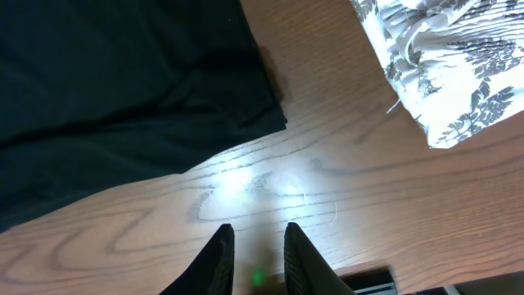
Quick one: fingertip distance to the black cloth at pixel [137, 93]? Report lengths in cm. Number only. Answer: 23.9
